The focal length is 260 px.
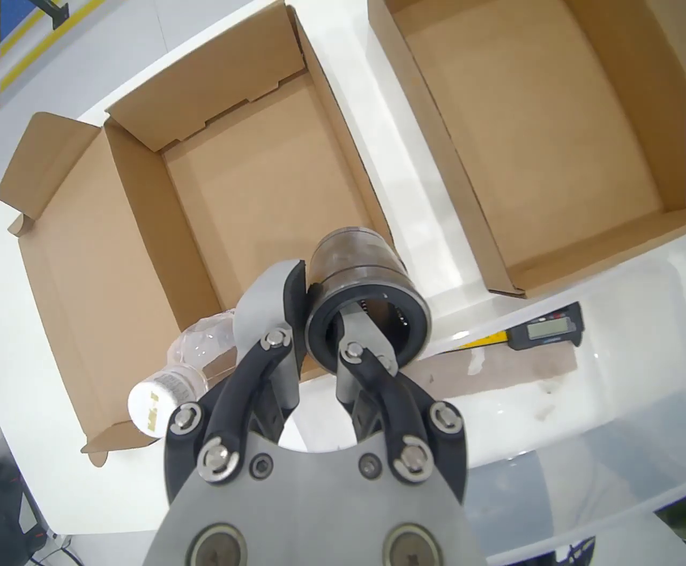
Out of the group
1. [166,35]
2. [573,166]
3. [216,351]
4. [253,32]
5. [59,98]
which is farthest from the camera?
[59,98]

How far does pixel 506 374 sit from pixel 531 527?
13.2 cm

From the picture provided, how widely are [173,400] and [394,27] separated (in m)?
0.316

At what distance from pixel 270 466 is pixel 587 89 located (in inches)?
16.14

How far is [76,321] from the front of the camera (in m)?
0.320

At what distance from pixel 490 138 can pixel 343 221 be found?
0.560ft

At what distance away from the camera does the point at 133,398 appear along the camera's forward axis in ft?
0.400

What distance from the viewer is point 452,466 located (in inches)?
2.51

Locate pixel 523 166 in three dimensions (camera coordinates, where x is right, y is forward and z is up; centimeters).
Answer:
(20.1, 24.8, 12.0)

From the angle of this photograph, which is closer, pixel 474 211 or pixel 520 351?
pixel 474 211

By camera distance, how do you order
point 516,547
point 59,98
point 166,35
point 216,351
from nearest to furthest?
point 216,351
point 516,547
point 166,35
point 59,98

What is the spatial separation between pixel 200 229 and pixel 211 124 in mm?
124

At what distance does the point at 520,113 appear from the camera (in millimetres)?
244

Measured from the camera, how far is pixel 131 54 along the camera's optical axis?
1.199 m

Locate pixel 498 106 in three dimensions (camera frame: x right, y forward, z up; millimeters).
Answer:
(177, 247, 182)

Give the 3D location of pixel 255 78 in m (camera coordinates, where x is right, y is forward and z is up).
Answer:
(-0.072, 0.260, 0.218)

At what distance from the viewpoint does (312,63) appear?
0.227 m

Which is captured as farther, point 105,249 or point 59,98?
point 59,98

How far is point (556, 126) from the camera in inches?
9.44

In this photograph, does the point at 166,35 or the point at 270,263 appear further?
the point at 166,35

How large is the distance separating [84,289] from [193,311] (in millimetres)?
161

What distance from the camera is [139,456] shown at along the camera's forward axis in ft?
1.140

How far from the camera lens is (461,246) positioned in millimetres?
264
